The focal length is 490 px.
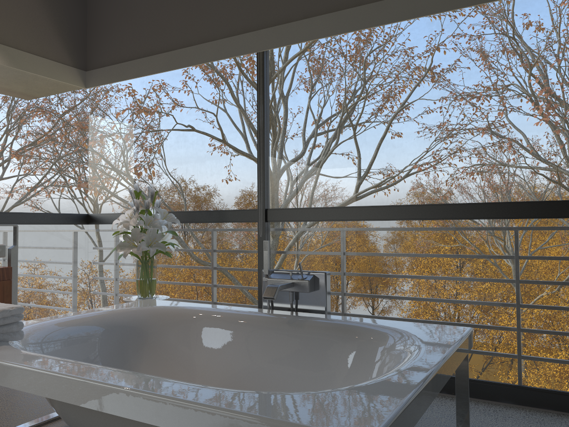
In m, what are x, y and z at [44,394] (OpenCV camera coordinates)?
(-0.76, 0.59, 1.57)

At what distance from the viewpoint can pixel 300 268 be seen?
8.56ft

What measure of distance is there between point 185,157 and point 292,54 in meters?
1.75

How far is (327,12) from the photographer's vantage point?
10.5 ft

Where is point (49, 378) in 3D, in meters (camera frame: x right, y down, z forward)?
(-0.74, 0.54, 1.56)

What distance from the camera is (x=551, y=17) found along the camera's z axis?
49.2 ft

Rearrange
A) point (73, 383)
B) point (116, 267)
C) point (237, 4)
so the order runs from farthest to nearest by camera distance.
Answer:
1. point (116, 267)
2. point (237, 4)
3. point (73, 383)

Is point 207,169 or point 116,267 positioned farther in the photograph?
point 116,267

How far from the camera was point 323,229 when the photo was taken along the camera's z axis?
21.2 ft

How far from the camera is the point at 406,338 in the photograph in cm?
202

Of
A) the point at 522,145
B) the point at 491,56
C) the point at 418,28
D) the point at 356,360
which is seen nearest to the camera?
the point at 356,360

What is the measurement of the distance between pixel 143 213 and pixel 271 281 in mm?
1161

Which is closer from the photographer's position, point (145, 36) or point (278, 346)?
point (278, 346)

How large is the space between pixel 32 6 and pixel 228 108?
2342mm

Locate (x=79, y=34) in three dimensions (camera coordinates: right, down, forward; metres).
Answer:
(-1.78, -1.51, 4.29)

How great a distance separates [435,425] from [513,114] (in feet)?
9.91

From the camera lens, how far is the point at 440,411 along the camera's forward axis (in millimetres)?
2543

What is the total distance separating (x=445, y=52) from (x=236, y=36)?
531 inches

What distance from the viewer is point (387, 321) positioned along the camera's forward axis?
235 cm

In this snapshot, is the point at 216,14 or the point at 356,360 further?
the point at 216,14

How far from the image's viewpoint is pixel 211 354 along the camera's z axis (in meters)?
2.58

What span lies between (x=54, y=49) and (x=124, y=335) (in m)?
2.66

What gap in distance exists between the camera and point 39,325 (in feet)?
7.66
